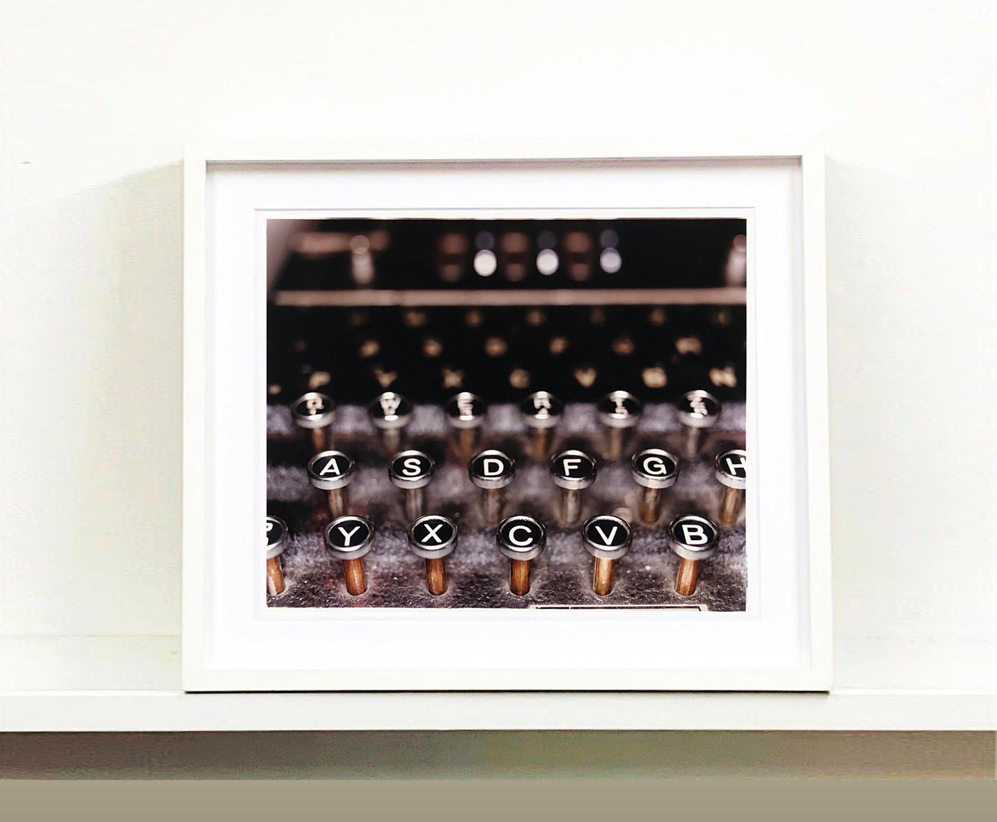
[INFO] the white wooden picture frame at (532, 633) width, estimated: 49.4 centimetres
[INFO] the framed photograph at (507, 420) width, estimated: 49.6 centimetres
